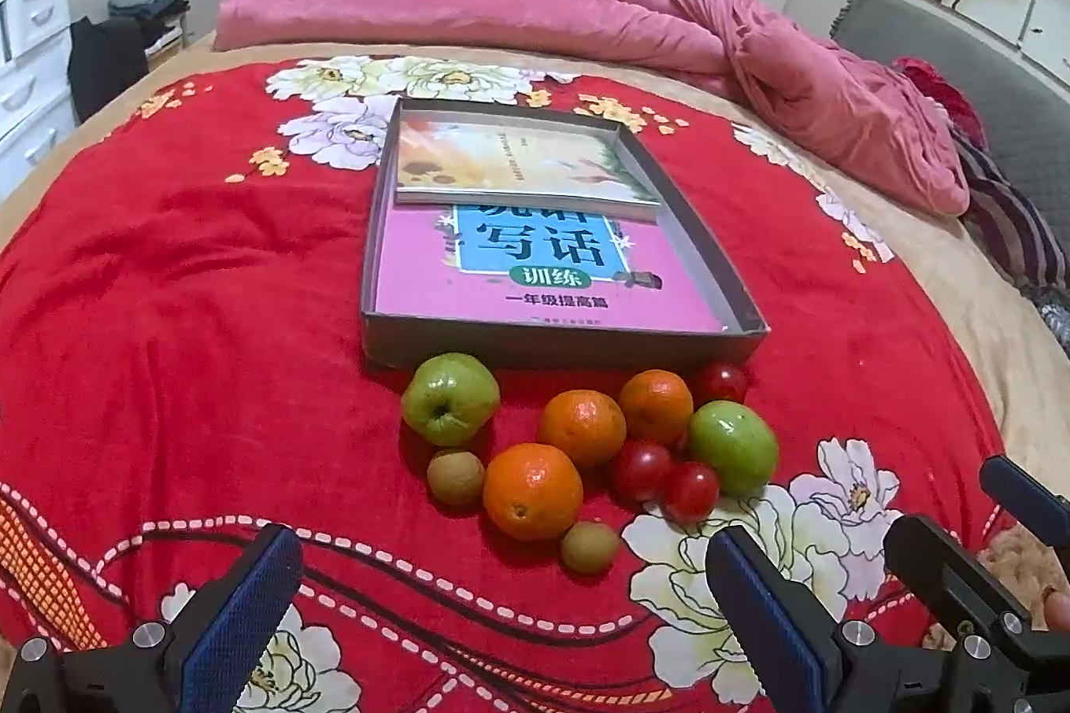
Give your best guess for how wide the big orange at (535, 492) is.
1.6 inches.
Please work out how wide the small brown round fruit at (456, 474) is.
1.0 inches.
